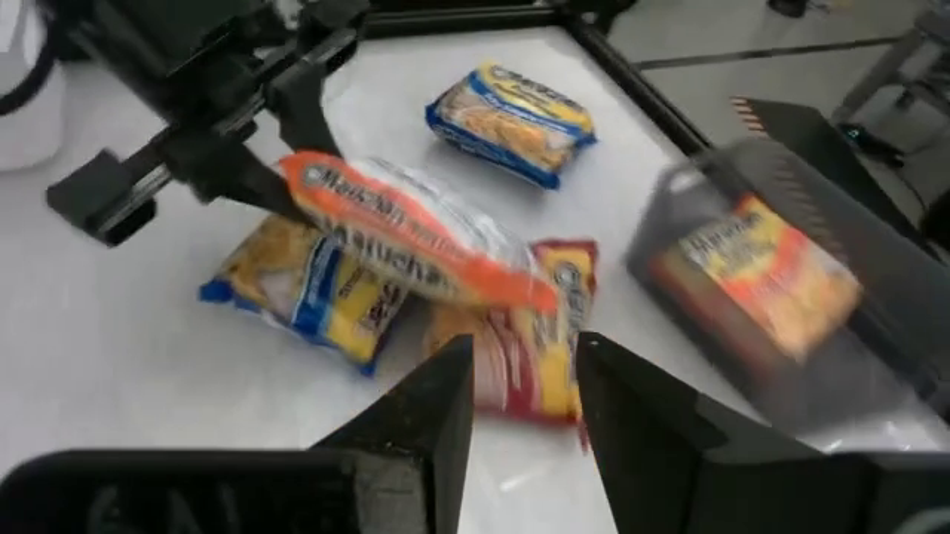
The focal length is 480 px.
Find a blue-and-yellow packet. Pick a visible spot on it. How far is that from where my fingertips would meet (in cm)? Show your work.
Where the fingertips would meet: at (524, 351), depth: about 10.9 cm
Blue-and-yellow packet: at (499, 116), depth: about 40.3 cm
Ahead = object depth - fingertip depth = 40.3 - 10.9 = 29.4 cm
Right of the fingertips: about 0.7 cm
Down from the fingertips: about -14.7 cm
Distance = sqrt(ahead^2 + right^2 + down^2) = sqrt(29.4^2 + 0.7^2 + (-14.7)^2) = 32.9 cm
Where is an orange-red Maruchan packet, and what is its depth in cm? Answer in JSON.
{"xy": [413, 232], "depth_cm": 20.4}
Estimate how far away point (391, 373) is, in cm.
28.9
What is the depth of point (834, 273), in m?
0.35
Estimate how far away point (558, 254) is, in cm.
32.4
